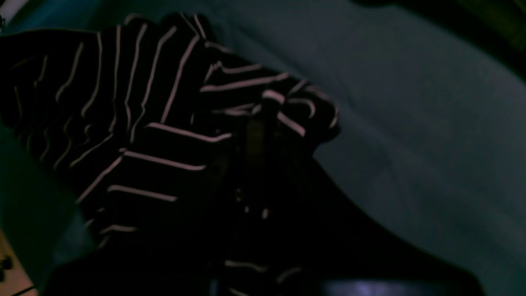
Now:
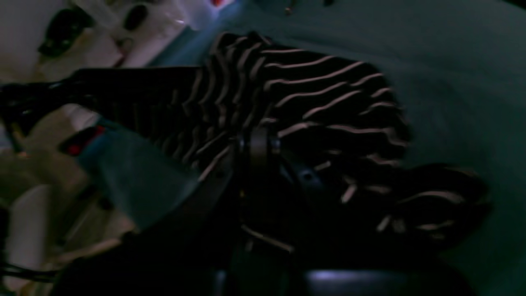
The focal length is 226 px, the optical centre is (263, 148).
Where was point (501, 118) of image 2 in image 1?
[415, 217]
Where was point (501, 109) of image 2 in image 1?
[418, 206]
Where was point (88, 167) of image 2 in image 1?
out of view
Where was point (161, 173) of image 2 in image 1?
[38, 209]
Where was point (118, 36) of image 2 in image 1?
out of view
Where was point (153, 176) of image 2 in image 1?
[25, 211]
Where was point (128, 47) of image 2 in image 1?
out of view
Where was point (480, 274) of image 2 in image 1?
out of view
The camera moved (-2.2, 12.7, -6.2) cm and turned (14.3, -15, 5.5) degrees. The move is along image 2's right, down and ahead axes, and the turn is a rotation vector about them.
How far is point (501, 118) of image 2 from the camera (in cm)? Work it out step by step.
Same point in image 1: (415, 217)
Lens distortion: small
Without the rotation = (415, 217) rotated by (-14.3, 15, -5.5) degrees = (567, 292)
Parallax in y = 292 − 118 = 174 px
Pixels from centre = 292 − 148 = 144 px
Depth = (focal length × move down − pixels from centre × move ahead) / parallax = (226 × 12.7 − 144 × (-6.2)) / 174 = (2870.2 − (-892.8)) / 174 = 3763 / 174 = 21.6 cm
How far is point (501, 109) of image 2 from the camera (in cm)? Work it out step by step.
Same point in image 1: (418, 206)
Lens distortion: small
Without the rotation = (418, 206) rotated by (-14.3, 15, -5.5) degrees = (566, 274)
Parallax in y = 274 − 109 = 165 px
Pixels from centre = 274 − 148 = 126 px
Depth = (focal length × move down − pixels from centre × move ahead) / parallax = (226 × 12.7 − 126 × (-6.2)) / 165 = (2870.2 − (-781.2)) / 165 = 3651.4 / 165 = 22.1 cm
